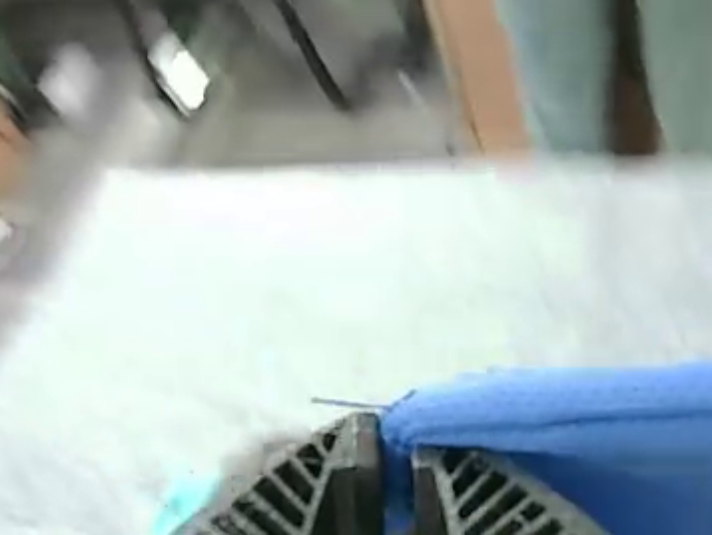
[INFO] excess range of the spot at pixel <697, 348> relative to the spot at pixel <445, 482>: 38.0 centimetres
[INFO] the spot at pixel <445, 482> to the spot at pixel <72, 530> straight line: 47.2 centimetres
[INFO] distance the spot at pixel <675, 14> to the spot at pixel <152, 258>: 69.8 centimetres
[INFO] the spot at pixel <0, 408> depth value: 62.8 centimetres
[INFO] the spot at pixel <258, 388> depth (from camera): 57.4 centimetres
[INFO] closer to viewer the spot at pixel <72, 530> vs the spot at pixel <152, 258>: the spot at pixel <72, 530>
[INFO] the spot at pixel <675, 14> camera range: 104.9 centimetres
